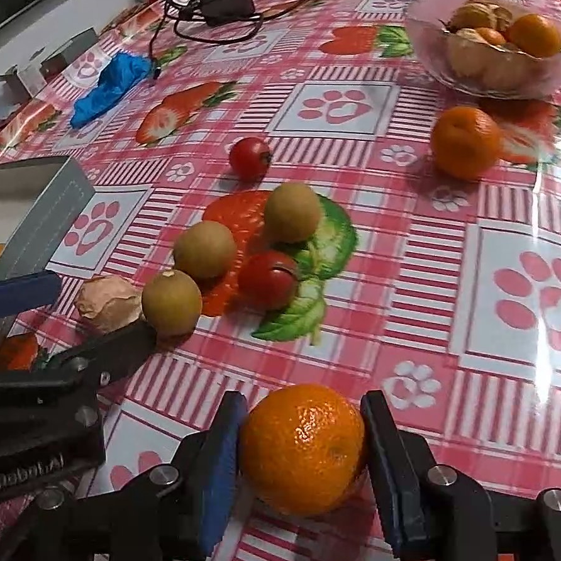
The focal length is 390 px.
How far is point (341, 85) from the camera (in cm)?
24.1
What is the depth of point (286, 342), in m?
0.149
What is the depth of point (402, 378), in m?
0.131
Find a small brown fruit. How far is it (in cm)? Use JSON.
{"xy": [172, 299], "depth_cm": 14.6}
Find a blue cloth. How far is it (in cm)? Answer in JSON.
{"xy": [126, 68], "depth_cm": 31.6}
